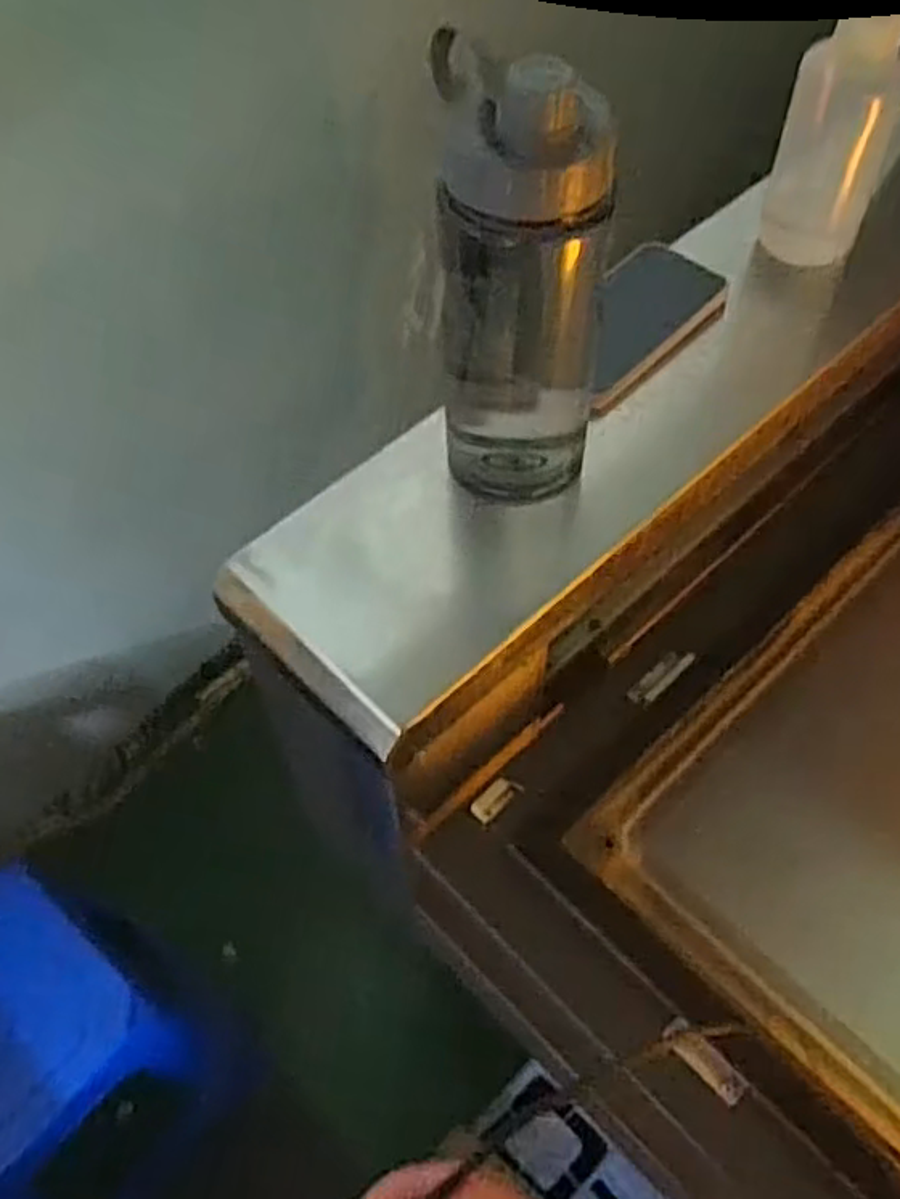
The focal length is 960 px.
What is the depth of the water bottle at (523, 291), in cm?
52.9
